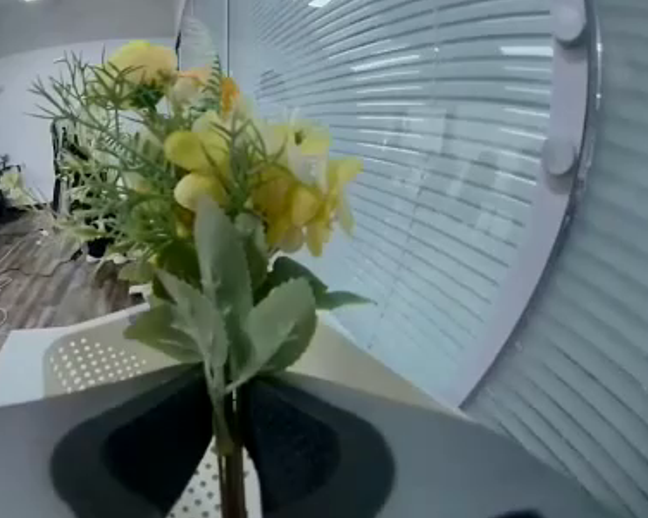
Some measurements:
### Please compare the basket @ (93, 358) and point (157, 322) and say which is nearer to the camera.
Point (157, 322).

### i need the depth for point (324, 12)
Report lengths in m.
0.378 m.

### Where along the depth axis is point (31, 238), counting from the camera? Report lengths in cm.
166.5 cm.

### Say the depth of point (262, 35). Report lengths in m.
0.580 m.

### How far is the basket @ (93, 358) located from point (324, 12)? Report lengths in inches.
25.1 in.

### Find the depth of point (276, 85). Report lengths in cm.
58.3 cm.

